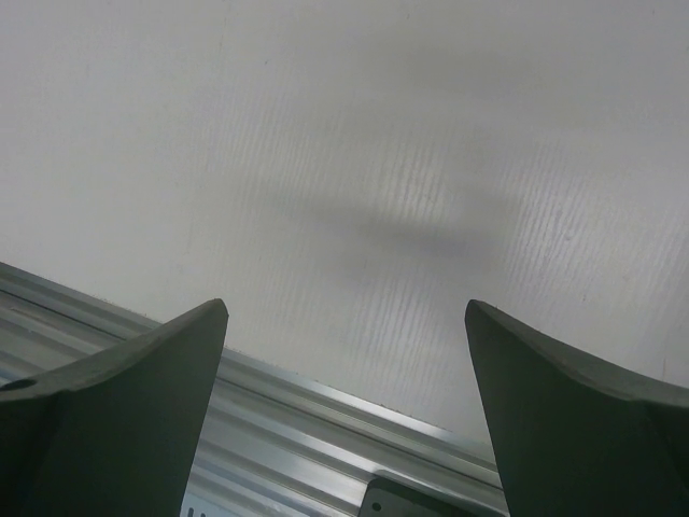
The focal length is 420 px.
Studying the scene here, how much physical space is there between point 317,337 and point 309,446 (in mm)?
81

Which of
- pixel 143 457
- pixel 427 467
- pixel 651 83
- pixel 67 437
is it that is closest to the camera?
pixel 67 437

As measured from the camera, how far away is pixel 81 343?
334 mm

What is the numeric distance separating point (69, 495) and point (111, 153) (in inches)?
11.22

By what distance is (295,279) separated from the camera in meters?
0.28

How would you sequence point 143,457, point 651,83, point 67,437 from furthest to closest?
point 651,83 → point 143,457 → point 67,437

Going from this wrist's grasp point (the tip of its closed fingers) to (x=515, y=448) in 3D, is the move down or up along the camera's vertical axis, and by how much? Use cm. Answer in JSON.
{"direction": "down", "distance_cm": 2.9}

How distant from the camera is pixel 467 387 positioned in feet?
0.85

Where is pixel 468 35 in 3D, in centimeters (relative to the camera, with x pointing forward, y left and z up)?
(22.9, -6.8, 12.6)

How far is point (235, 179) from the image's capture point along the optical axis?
278 millimetres

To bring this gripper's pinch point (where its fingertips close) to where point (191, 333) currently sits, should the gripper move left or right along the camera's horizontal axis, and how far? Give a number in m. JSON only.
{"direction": "left", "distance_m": 0.043}

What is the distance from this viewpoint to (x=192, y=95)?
27.6 centimetres

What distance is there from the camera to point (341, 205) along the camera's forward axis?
0.860 ft

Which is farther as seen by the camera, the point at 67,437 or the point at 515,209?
the point at 515,209

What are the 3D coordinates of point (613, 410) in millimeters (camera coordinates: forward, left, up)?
(67, -43, -24)

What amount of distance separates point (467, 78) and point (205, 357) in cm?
20.1

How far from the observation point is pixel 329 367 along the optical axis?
28.2 centimetres

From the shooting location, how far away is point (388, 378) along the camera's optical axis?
0.27 meters

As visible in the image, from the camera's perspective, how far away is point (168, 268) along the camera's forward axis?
30.2cm

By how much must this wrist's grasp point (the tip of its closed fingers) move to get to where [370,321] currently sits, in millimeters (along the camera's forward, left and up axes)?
(120, -17, -19)

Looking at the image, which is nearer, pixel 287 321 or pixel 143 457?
pixel 143 457

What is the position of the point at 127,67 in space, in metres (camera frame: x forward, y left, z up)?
(0.285, 0.150, 0.135)

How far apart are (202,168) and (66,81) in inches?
4.95

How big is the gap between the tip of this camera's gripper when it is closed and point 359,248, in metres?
0.12

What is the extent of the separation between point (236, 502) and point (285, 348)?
0.13 metres

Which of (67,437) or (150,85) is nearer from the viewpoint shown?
(67,437)

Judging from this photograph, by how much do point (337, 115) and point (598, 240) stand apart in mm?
165
